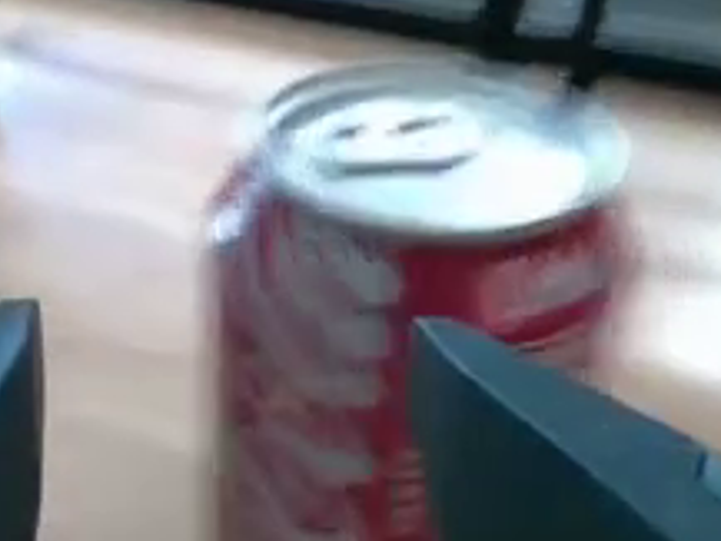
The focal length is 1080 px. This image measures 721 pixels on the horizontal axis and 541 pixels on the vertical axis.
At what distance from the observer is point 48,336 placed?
313 mm

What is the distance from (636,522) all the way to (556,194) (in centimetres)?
8.8

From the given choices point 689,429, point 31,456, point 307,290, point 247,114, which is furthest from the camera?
point 247,114

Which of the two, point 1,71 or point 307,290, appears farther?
point 1,71

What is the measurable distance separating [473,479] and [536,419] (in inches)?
0.51

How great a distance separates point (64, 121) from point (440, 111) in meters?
0.284

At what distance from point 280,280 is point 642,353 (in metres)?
0.200

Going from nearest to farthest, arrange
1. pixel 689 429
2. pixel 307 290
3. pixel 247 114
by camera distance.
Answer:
pixel 307 290, pixel 689 429, pixel 247 114

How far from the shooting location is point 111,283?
335mm

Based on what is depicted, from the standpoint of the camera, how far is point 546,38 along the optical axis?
0.485m

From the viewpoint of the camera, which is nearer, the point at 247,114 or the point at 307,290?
the point at 307,290

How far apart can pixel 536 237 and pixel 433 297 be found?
0.016 m

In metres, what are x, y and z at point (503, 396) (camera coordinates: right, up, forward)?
(0.011, -0.010, 0.090)

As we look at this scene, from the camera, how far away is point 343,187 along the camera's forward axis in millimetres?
154

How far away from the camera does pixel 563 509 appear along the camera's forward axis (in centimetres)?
8.2

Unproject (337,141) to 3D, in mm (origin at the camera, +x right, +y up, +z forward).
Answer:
(-4, 19, 164)

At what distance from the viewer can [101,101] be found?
439 mm

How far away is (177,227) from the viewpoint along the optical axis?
365 mm

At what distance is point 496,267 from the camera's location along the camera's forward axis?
0.150 m

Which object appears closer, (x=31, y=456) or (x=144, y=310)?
(x=31, y=456)

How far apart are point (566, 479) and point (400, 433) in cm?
7.8

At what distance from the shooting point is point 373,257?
14.9 cm

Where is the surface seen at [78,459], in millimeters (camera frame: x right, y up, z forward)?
(-72, -49, 274)
